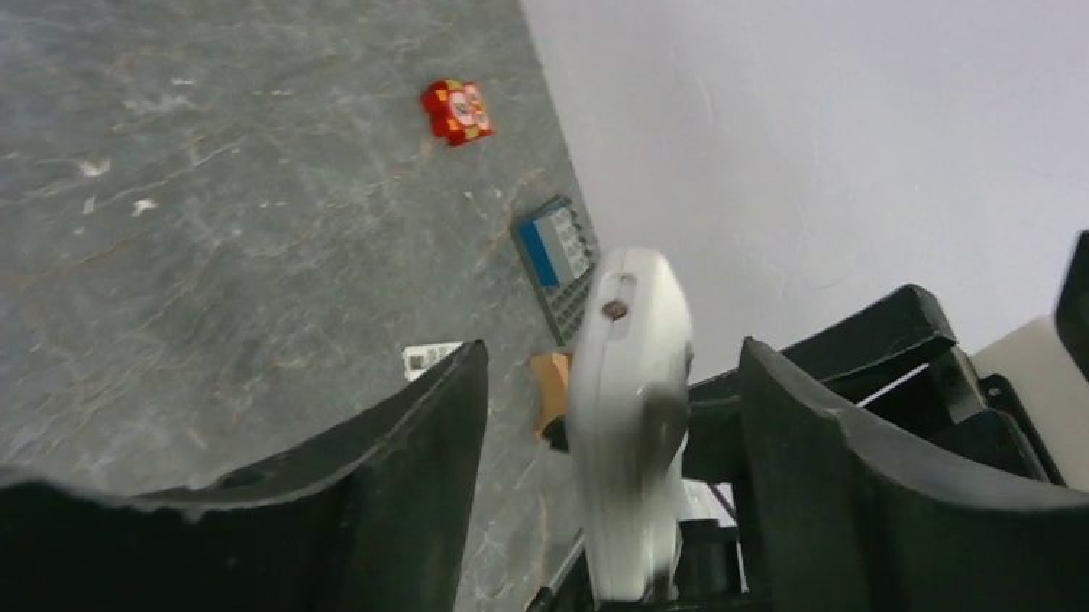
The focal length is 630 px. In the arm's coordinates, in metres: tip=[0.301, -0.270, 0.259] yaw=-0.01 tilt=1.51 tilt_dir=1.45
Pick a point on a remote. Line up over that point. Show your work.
Remote: pixel (630, 405)
Going straight down, the gripper lands at: (72, 487)
Offset right in the image ≈ -0.021 m, after correcting for the viewing angle (in raw pixels, the point is right of the landing spot)
Offset up in the image ≈ -0.021 m, after correcting for the viewing angle (in raw pixels, the point is above the landing spot)
Image right, in the arm's axes = (cos(yaw), sin(yaw)) = (cos(-0.01), sin(-0.01)) = (1.000, -0.010)
Image up, in the arm's axes = (-sin(yaw), cos(yaw)) = (0.010, 1.000)
Move = offset right × image right + offset up × image up = -0.021 × (1.000, -0.010) + (-0.021) × (0.010, 1.000) = (-0.021, -0.021) m
Target = tip + move = (0.301, -0.270) + (-0.021, -0.021) = (0.280, -0.291) m
Length of the move = √((-0.021)² + (-0.021)²) = 0.030 m
Lined up before the move (within 0.02 m)? 0.030 ≥ 0.02, so no
